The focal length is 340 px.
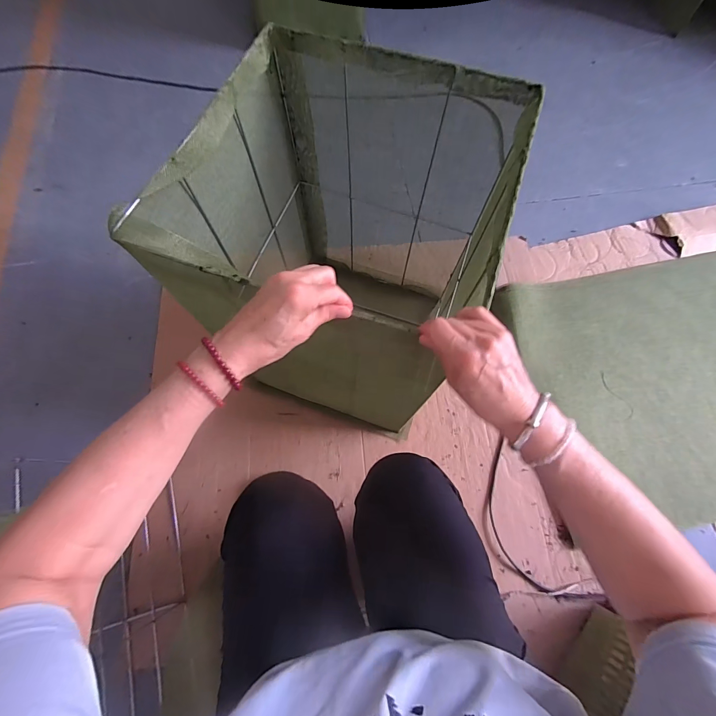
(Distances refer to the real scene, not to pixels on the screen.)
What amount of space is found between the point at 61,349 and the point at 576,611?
1433 millimetres

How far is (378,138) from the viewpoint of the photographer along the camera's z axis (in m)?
0.600

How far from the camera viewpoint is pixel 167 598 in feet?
2.412

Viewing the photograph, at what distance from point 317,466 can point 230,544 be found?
440 mm

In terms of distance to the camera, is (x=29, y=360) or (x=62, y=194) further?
(x=62, y=194)

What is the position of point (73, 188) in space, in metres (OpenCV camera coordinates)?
(-0.918, -0.547, 1.102)

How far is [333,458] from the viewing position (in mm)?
835

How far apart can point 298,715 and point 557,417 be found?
0.994 ft

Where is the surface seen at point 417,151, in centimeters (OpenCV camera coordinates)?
(10.3, -36.1, 59.8)

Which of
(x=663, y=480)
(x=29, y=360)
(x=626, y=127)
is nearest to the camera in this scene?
(x=663, y=480)

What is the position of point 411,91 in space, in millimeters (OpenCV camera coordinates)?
(81, -400, 513)

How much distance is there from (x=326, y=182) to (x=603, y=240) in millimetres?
879

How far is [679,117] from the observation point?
121.9 centimetres

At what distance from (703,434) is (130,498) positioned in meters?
1.175

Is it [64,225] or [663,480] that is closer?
[663,480]

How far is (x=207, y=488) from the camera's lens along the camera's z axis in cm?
80.7

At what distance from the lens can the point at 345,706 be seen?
0.795 ft

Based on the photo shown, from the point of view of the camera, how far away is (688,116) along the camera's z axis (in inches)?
47.88

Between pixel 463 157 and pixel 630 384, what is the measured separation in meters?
0.722

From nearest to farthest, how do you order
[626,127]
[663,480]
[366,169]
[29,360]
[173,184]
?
[173,184], [366,169], [663,480], [29,360], [626,127]

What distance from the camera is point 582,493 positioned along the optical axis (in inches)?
11.62

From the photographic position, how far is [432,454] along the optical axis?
0.839 m

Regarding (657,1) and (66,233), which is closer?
(66,233)
